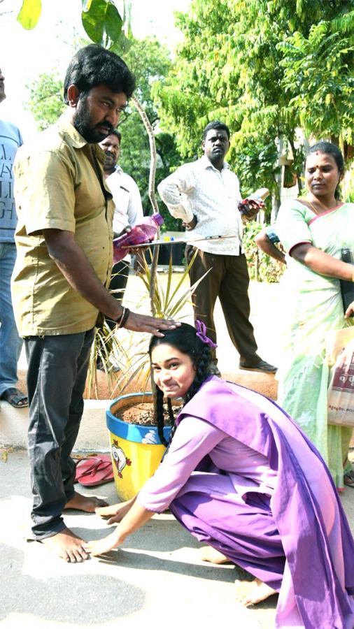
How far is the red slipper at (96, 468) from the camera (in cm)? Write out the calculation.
Edges: (75, 470), (113, 470)
Physical size parallel to the image plane ≈ 20.6 cm
Size in pixels = 113 − 75 = 38 px
Focal length ≈ 560 px
Depth = focal length × physical size / size in pixels = 560 × 20.6 / 38 = 303.6 cm
